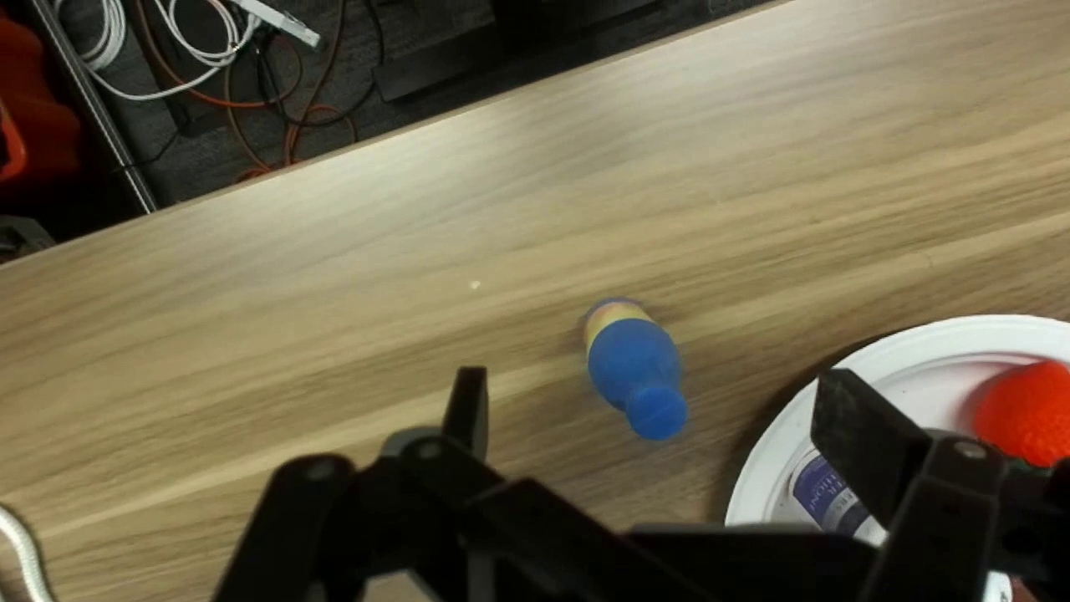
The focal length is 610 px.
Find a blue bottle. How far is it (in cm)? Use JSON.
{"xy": [633, 356], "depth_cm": 20.0}
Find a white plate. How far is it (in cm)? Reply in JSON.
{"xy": [926, 366], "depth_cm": 26.8}
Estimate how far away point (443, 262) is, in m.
0.278
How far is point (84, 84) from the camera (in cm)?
127.7
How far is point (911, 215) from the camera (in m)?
0.270
